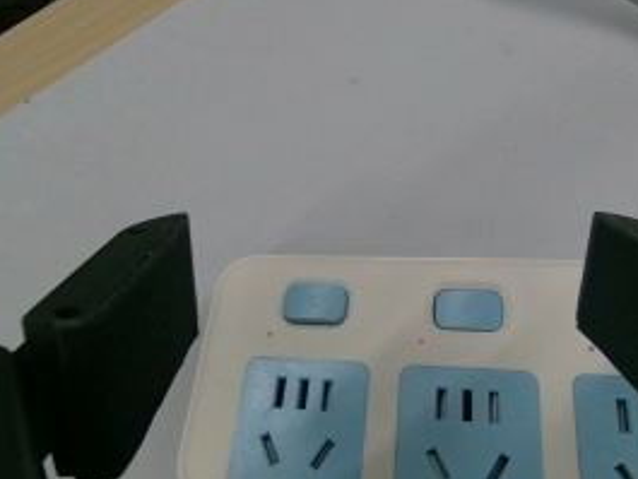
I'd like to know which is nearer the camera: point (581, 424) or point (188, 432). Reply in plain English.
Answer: That would be point (581, 424).
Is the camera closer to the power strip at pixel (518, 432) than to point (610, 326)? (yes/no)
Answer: no
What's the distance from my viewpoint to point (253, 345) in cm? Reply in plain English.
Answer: Somewhere near 14.7 cm.
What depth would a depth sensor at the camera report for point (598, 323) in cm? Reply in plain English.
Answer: Estimated at 9.3 cm.
